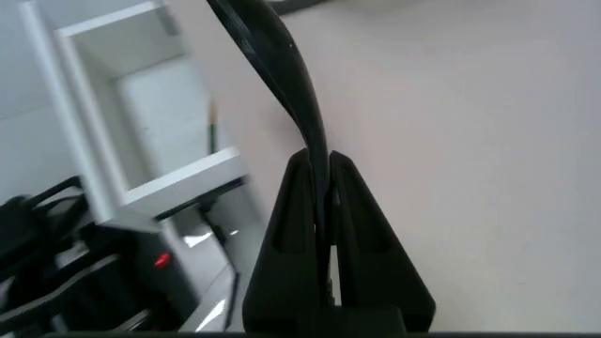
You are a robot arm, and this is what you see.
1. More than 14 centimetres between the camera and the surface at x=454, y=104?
Yes
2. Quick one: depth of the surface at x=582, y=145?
20.8 centimetres
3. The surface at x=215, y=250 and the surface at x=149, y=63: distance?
42.8 centimetres
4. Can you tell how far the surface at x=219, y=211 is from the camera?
91.5 centimetres
